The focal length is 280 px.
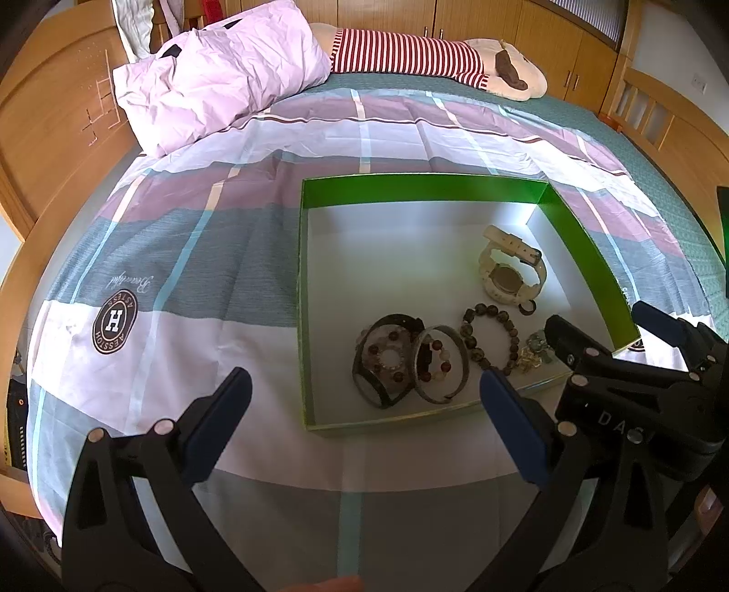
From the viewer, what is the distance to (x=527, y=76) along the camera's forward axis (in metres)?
0.631

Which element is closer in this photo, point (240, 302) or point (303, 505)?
point (303, 505)

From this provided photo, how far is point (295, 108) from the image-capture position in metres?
0.491

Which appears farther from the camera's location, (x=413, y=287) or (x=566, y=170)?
(x=566, y=170)

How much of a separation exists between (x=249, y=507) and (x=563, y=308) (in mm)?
343

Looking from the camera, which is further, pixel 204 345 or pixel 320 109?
pixel 320 109

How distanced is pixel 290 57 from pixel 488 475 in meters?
0.809

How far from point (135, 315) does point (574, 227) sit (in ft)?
1.550

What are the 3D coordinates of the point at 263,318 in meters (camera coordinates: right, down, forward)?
(-0.089, 0.025, 0.233)

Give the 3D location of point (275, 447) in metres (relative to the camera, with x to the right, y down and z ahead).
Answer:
(-0.065, 0.116, 0.176)

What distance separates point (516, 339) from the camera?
0.221 metres

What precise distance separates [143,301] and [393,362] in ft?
0.876

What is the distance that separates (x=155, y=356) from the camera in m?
0.204

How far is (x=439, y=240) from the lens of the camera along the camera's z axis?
287mm

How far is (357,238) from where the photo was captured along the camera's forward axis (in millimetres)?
285

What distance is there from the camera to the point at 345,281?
257 mm

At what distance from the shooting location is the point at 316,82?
58.3 cm

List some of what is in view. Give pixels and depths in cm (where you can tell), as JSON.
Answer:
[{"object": "striped plush toy", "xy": [428, 50]}, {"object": "dark bead bracelet", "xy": [490, 337]}, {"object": "cream watch", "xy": [510, 278], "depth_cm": 24.3}, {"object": "pink pillow", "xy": [219, 87], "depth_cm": 39.8}, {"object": "plaid sheet", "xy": [192, 255], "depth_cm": 27.1}, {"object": "small dark ring", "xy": [527, 308]}]
